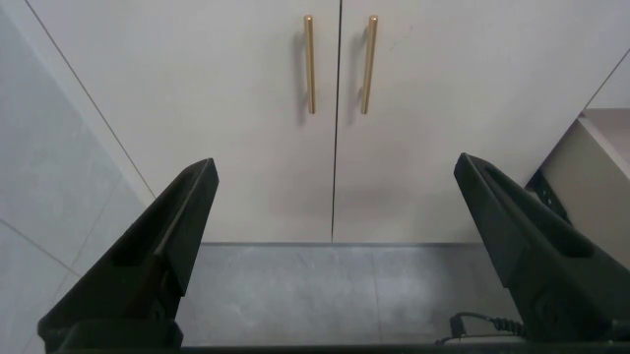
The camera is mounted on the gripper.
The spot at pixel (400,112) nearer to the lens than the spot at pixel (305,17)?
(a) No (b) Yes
(a) No
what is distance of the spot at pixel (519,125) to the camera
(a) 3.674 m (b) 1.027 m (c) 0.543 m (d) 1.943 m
(c) 0.543 m
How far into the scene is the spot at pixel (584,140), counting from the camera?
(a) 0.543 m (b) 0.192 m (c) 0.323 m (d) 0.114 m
(a) 0.543 m
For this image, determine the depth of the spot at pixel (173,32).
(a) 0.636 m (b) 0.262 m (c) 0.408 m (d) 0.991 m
(c) 0.408 m
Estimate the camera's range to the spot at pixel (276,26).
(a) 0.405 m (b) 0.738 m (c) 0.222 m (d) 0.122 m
(a) 0.405 m
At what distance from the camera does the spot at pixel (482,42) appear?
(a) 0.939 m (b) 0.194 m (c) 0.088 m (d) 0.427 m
(d) 0.427 m
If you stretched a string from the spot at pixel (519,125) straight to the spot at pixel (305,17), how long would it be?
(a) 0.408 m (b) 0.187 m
(a) 0.408 m
